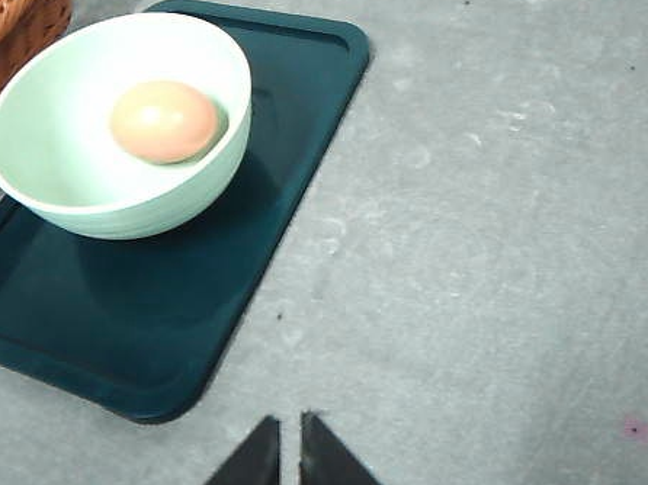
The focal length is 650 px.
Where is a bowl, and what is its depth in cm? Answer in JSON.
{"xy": [54, 157], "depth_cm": 34.9}
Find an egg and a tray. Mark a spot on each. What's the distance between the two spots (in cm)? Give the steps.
Egg: pixel (164, 121), depth ≈ 33.6 cm
Tray: pixel (122, 324), depth ≈ 32.5 cm
Offset in the image plane ≈ 10.5 cm
Depth offset = 33.6 − 32.5 = 1.1 cm
Distance = √(offset in the image plane² + depth offset²) = √(10.5² + 1.1²) = 10.6 cm
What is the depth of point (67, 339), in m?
0.325
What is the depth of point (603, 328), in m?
0.290
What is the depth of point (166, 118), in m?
0.337
